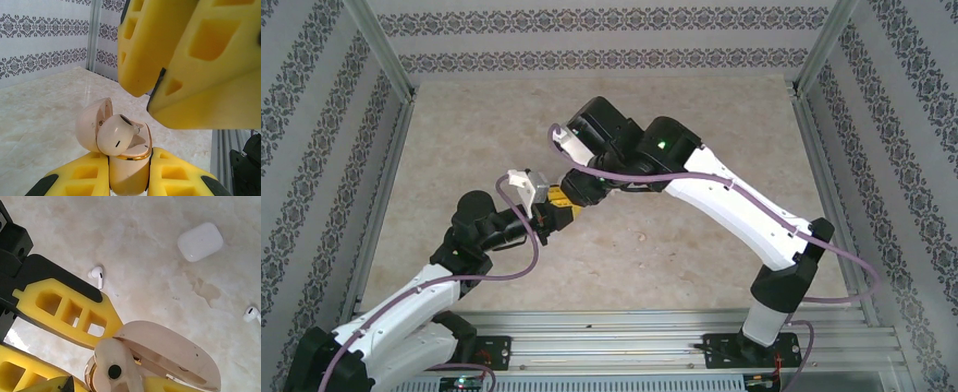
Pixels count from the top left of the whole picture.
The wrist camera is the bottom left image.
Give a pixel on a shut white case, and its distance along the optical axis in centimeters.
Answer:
(200,242), 37.9 centimeters

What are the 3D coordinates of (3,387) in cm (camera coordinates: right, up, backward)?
(-5.3, -3.9, -10.7)

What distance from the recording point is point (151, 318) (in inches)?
15.14

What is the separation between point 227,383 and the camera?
370 millimetres

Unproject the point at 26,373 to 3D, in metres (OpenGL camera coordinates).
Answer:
(-0.045, -0.034, -0.110)

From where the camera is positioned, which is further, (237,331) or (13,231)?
(237,331)

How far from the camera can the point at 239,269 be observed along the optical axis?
391mm

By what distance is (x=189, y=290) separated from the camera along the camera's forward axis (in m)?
0.39

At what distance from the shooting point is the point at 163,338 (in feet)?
0.41

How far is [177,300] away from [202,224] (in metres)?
0.11

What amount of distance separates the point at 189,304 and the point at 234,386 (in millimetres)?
125

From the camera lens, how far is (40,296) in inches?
4.49

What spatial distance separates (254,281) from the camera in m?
0.39

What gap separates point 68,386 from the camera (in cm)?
8.5

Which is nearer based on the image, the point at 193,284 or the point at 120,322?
the point at 120,322

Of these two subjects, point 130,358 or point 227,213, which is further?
point 227,213

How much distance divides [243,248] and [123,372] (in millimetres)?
346

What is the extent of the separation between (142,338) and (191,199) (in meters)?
0.34
